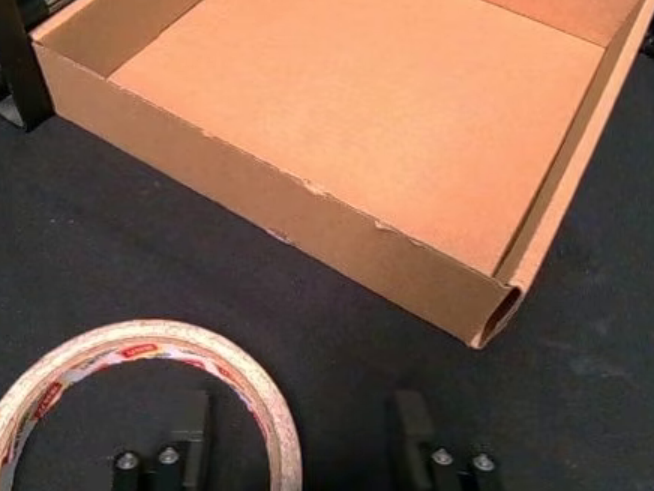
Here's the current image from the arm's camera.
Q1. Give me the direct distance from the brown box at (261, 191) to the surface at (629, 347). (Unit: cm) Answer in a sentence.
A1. Going straight from the brown box at (261, 191) to the surface at (629, 347) covers 13.8 cm.

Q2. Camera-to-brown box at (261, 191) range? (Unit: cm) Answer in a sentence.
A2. Relative to the camera, the brown box at (261, 191) sits at a depth of 20.5 cm.

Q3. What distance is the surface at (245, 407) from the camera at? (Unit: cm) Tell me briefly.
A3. The depth at the surface at (245, 407) is 18.5 cm.

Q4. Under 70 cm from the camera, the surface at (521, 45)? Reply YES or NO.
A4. YES

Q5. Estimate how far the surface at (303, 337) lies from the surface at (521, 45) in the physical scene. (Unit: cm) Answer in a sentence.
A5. Taking depth into account, the surface at (521, 45) and the surface at (303, 337) are 19.7 cm apart.

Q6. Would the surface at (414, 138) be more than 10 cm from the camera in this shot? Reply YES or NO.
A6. YES

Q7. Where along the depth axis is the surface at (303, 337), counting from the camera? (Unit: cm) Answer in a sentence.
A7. The camera sees the surface at (303, 337) at a depth of 20.1 cm.

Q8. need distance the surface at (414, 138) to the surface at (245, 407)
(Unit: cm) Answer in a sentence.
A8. The real-world distance between the surface at (414, 138) and the surface at (245, 407) is approximately 13.6 cm.

